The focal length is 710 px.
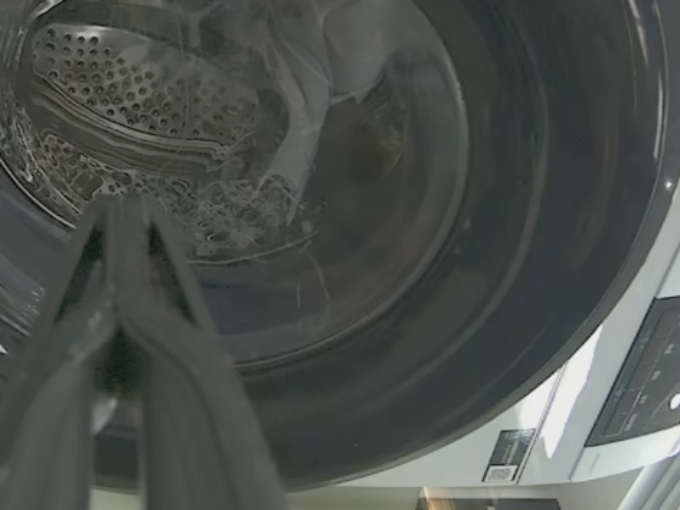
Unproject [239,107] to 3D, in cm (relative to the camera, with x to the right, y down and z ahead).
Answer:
(-5.0, -7.7, 36.7)

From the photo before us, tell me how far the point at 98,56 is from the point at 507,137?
19.5cm

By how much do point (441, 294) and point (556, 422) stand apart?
197mm

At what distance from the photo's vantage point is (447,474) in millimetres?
548

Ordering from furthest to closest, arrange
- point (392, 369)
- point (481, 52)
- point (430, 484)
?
point (430, 484), point (392, 369), point (481, 52)

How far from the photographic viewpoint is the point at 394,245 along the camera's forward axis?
40.1 centimetres

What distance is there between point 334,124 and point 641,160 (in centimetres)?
12.9

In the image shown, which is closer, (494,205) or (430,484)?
(494,205)

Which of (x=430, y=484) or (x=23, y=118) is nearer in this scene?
(x=23, y=118)

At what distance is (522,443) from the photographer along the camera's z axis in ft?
1.824

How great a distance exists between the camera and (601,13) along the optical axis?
0.306 meters

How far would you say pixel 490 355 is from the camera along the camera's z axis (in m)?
0.422

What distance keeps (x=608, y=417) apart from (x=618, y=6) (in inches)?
13.82

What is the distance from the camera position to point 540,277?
1.269 feet

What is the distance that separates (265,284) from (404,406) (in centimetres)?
10.6

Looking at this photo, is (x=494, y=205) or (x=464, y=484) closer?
(x=494, y=205)

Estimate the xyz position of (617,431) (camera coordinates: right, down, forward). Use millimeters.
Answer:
(190, 125, 598)

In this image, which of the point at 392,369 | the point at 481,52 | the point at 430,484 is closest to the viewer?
the point at 481,52

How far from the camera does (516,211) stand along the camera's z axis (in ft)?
1.203

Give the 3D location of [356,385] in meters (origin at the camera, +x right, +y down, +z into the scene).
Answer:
(0.008, 0.077, 0.449)

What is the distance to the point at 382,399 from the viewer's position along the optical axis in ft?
1.479

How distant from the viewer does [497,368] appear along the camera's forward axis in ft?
1.399

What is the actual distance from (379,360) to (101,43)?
0.782 ft
